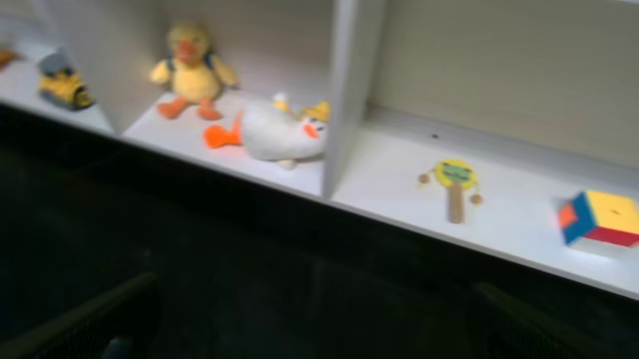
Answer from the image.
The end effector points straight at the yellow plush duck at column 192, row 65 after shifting 18.4 cm to the left and 0.2 cm up.
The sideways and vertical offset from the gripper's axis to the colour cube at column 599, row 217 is 29.3 cm to the right and 12.1 cm down.
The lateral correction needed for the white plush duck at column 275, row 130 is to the left.
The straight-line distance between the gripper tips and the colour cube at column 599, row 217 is 38.4 cm.
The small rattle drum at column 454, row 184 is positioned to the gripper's right.
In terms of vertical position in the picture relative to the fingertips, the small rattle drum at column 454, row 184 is further up.
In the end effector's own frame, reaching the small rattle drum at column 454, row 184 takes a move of 17.2 cm to the right, 13.0 cm down and 30.3 cm forward.
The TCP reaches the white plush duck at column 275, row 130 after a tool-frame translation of 5.7 cm to the left, 5.7 cm down and 30.3 cm forward.
